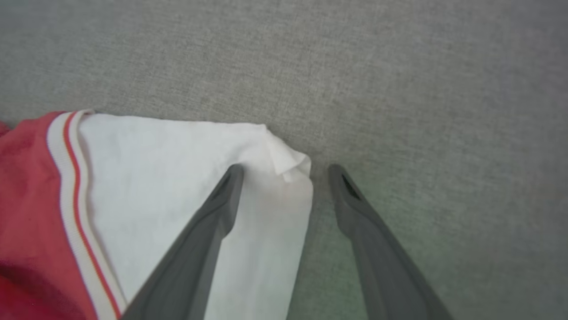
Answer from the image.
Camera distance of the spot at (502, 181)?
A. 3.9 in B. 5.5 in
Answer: A
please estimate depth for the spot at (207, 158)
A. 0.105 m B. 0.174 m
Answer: A
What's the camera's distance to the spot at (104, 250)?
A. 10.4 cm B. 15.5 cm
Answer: A
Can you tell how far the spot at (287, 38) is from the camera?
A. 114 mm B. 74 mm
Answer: A
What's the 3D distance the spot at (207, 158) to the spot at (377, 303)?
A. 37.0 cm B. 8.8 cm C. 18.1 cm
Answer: B
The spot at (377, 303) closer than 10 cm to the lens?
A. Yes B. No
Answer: A
